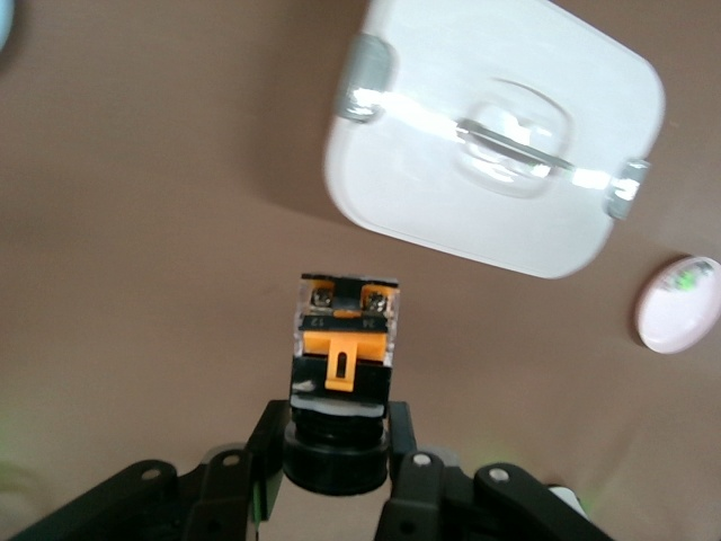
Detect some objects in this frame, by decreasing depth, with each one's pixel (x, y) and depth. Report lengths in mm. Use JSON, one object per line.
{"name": "white object", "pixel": [681, 304], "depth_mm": 758}
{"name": "white object", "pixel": [512, 134], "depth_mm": 409}

